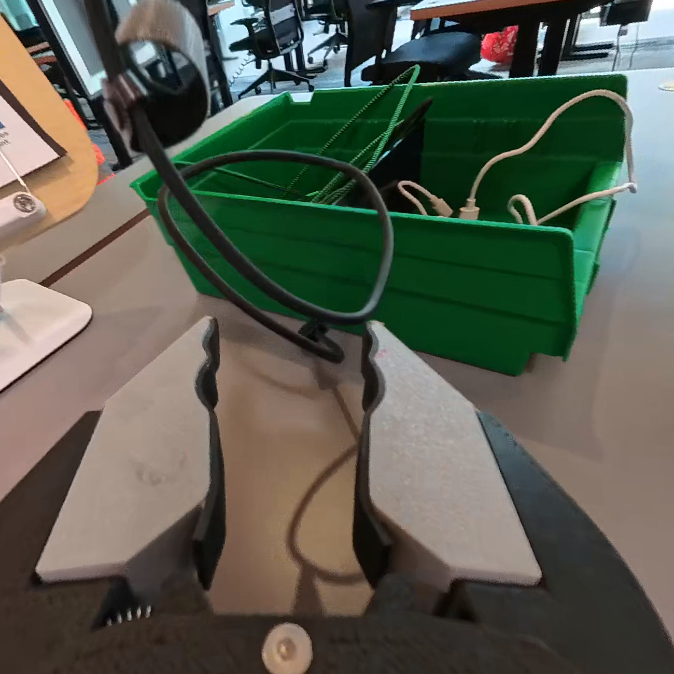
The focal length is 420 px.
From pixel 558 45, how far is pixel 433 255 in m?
2.652

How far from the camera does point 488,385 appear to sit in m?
0.257

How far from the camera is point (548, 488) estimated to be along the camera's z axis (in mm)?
78

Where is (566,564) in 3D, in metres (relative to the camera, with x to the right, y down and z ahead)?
(0.034, 0.035, 0.065)

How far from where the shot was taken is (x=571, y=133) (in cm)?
33.8

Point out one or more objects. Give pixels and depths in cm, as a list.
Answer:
- grey cloth strap (161, 29): 10.1 cm
- wood board (64, 131): 28.9 cm
- table (656, 401): 23.9 cm

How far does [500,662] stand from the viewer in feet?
0.162

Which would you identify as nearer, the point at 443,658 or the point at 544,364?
the point at 443,658

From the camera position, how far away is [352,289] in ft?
0.871

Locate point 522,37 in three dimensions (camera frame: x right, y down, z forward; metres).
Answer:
(0.608, -0.998, 1.542)

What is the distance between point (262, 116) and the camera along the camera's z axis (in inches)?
15.76

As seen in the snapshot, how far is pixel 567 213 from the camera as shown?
0.354 metres

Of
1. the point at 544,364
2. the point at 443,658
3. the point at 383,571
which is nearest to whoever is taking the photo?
the point at 443,658

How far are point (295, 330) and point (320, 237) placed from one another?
87mm

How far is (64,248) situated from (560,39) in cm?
259.8

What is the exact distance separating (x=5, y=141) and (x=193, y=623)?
1.088 ft

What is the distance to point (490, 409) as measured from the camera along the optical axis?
24.4 cm
